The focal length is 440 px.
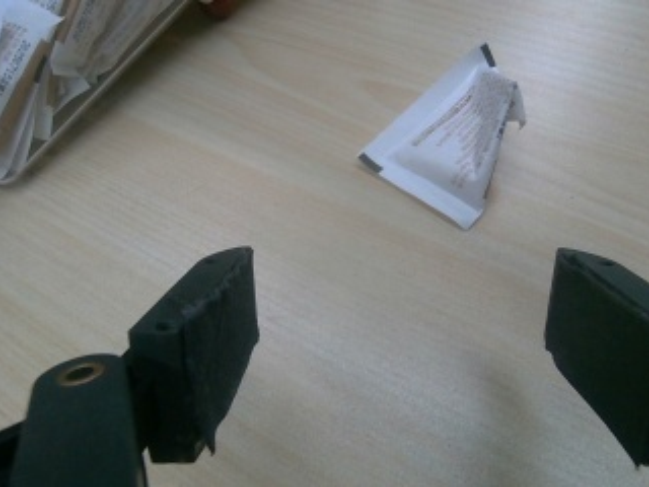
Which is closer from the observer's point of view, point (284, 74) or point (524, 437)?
point (524, 437)

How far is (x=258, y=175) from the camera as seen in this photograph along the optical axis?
0.165 m

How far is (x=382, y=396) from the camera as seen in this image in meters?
0.117

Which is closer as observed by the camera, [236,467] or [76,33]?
[236,467]

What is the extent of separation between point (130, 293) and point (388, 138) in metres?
0.102

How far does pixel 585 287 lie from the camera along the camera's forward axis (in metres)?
0.077

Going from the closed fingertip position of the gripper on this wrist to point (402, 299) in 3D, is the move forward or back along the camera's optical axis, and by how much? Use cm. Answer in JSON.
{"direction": "forward", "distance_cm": 2.1}

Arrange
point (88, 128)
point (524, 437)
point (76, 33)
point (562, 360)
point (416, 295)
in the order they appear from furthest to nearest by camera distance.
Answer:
1. point (88, 128)
2. point (76, 33)
3. point (416, 295)
4. point (524, 437)
5. point (562, 360)

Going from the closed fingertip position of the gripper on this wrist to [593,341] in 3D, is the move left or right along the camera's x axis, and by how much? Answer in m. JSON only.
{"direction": "right", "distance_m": 0.030}

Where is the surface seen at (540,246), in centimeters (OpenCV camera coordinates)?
(7.0, 0.1, 13.8)

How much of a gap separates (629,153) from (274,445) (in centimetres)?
16.1

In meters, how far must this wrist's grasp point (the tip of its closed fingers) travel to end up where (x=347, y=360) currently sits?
0.031

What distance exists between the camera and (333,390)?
119mm

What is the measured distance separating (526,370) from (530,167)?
3.07 inches

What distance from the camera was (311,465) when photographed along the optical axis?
4.31 inches

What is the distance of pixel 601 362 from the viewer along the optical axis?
0.073 meters

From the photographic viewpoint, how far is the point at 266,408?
4.65 inches

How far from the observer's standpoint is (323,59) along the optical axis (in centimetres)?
20.3

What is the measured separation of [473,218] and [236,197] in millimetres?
83

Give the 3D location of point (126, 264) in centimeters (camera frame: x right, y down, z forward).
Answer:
(-6.3, 0.7, 14.8)

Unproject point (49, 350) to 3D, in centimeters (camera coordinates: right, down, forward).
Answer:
(-7.9, 3.1, 13.3)

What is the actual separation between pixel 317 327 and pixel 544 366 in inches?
2.54

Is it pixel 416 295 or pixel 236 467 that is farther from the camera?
pixel 416 295

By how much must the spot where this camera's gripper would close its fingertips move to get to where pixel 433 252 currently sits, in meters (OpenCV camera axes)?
(0.017, -0.004, 0.029)

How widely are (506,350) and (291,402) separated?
2.41 inches

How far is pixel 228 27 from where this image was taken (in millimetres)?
224

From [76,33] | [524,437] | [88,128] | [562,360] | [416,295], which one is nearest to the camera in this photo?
[562,360]
